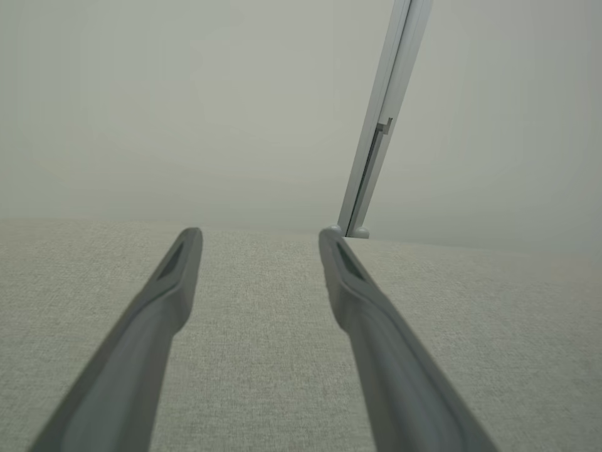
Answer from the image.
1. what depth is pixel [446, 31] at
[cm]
I'd estimate 59.3 cm.
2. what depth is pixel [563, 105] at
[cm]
I'd estimate 69.0 cm.
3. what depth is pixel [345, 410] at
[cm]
I'd estimate 21.3 cm.
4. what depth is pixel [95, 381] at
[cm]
I'd estimate 5.3 cm.
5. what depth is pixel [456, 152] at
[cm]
I'd estimate 71.4 cm.
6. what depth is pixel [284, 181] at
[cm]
I'd estimate 69.8 cm.
